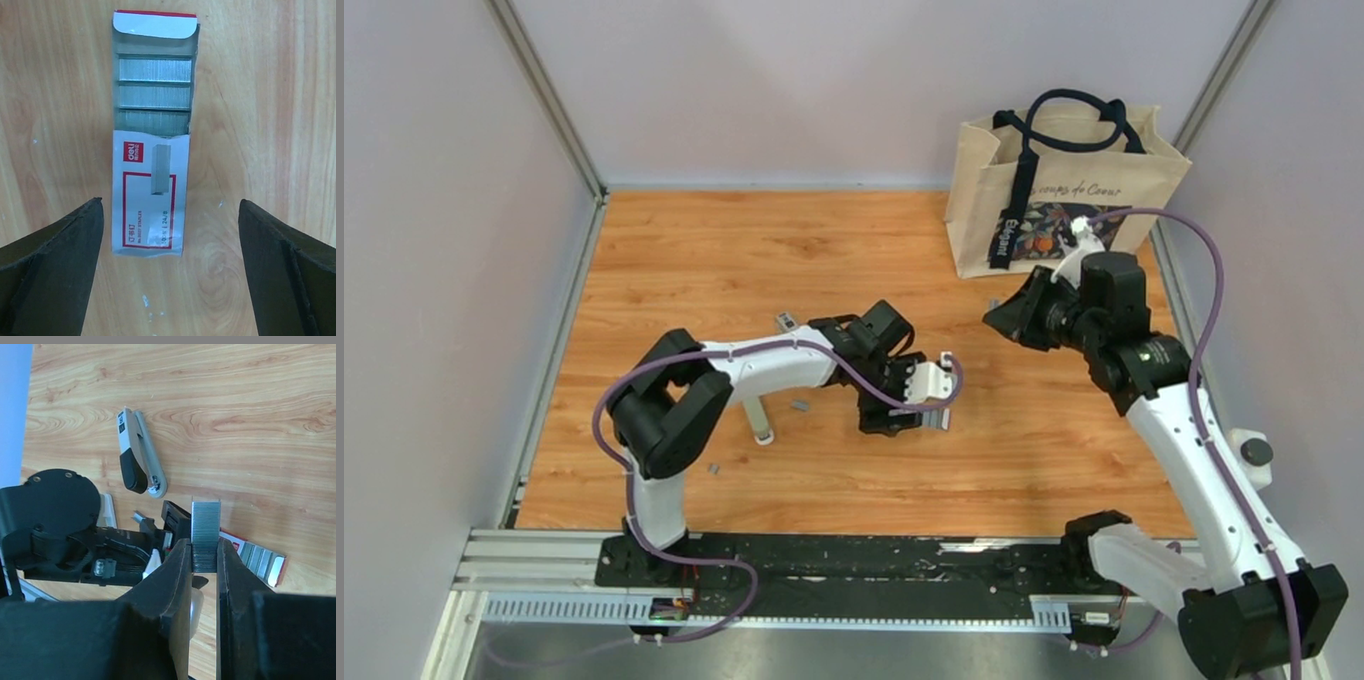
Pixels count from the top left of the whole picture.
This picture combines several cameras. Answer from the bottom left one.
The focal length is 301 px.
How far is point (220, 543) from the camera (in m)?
0.132
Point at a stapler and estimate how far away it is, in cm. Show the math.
Location: (141, 463)
Edge pixels: (120, 412), (150, 496)
Apparent size = √((150 - 120)² + (496 - 412)²) = 89 px
Physical size ≈ 14.2 cm
Depth = focal length × physical size / apparent size = 301 × 14.2 / 89 = 48.0 cm
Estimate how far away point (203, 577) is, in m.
0.378
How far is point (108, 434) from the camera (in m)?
0.548
